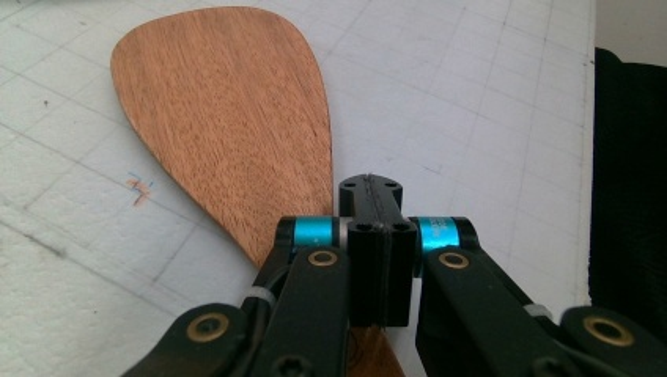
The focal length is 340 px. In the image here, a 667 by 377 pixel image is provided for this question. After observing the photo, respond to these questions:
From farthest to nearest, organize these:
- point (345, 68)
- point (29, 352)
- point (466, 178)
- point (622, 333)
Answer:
1. point (345, 68)
2. point (466, 178)
3. point (29, 352)
4. point (622, 333)

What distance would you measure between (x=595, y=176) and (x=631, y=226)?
0.139 ft

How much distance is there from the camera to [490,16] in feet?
0.627

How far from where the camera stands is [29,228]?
9.7 centimetres

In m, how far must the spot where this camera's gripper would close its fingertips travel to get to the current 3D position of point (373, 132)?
0.036

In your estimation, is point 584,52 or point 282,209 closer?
point 282,209

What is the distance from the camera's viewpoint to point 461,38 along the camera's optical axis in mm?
176

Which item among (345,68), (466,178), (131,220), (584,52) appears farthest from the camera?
(584,52)

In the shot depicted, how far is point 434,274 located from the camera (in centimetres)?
6.6

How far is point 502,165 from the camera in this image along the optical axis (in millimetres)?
134

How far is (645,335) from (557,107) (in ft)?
0.436

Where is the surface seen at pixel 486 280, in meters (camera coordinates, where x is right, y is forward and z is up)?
(0.029, 0.063, -0.017)

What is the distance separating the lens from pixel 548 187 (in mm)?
131

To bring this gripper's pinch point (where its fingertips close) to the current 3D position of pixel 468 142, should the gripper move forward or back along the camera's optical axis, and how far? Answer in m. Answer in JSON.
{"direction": "forward", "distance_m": 0.025}

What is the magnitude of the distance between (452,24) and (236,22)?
11.2 centimetres

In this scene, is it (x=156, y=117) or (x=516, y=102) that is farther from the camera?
(x=516, y=102)

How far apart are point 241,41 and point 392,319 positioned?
0.119 metres

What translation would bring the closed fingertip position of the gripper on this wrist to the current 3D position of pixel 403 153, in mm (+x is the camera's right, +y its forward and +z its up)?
(16, 18, 20)

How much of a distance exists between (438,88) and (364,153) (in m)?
0.054

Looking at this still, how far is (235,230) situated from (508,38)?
17.6 cm

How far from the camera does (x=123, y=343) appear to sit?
8.5 cm

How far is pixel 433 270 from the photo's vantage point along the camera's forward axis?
0.218 feet

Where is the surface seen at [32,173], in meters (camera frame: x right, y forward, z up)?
(-0.095, 0.106, 0.004)

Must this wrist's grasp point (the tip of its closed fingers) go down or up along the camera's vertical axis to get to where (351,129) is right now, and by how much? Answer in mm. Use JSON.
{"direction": "up", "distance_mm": 29}

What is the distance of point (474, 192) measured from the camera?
4.91 inches

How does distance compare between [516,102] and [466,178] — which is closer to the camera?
[466,178]

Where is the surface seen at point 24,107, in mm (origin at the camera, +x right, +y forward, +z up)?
(-109, 119, 28)
